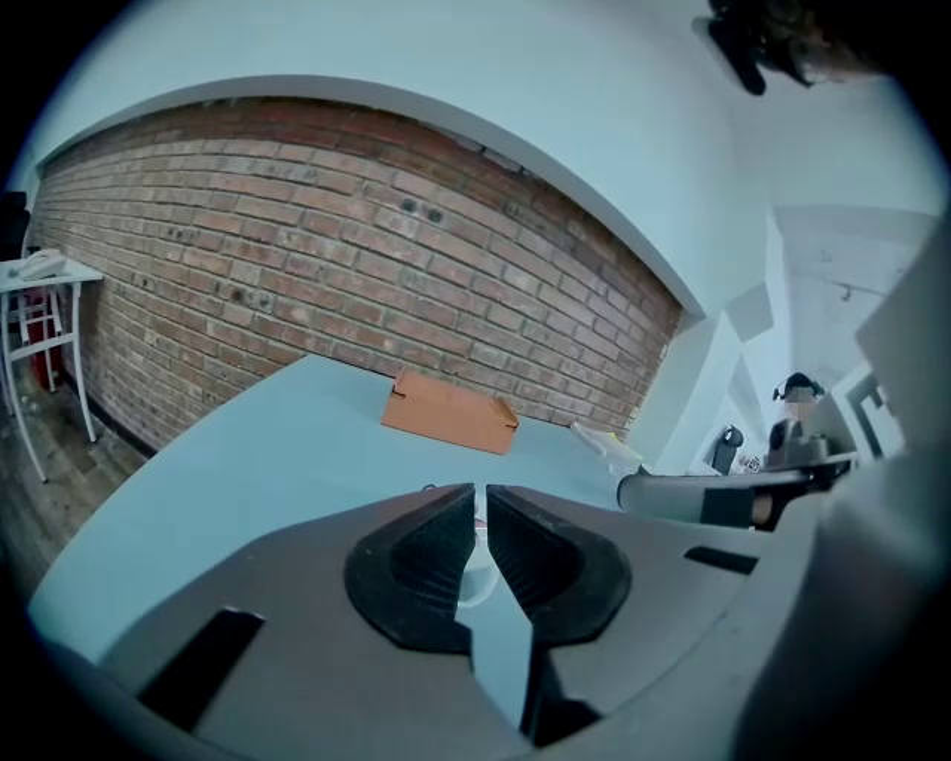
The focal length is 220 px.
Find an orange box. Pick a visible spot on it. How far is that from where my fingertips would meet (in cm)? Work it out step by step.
Where the fingertips would meet: at (494, 481), depth ≈ 11.0 cm
Orange box: at (424, 405), depth ≈ 36.3 cm
Forward = object depth − fingertip depth = 36.3 − 11.0 = 25.3 cm
Right of the fingertips ≈ -10.0 cm
Down from the fingertips ≈ -0.9 cm
Total distance = √(forward² + right² + down²) = √(25.3² + (-10.0)² + (-0.9)²) = 27.2 cm
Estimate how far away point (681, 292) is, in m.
0.633
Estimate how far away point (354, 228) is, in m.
0.445
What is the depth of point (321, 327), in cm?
49.6
